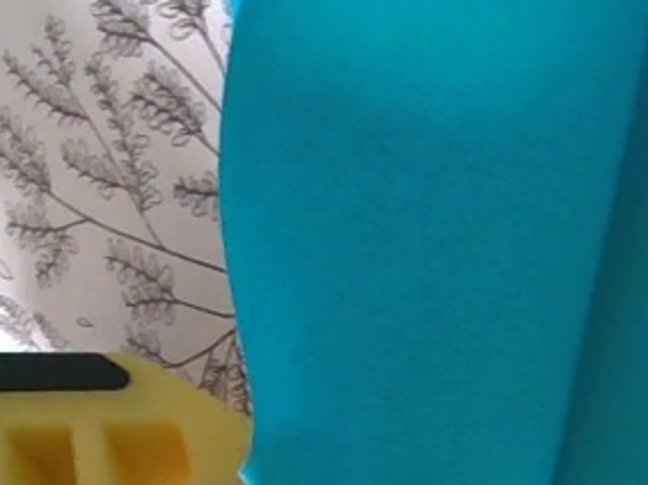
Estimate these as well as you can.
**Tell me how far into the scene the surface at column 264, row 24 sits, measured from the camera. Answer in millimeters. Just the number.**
75

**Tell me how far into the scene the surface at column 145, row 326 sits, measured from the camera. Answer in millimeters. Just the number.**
154

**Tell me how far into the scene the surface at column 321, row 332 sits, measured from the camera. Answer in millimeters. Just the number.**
83

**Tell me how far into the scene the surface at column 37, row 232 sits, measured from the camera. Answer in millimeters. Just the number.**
173

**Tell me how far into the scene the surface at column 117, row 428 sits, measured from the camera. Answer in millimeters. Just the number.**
115

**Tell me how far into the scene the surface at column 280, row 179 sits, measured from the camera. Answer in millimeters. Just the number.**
78

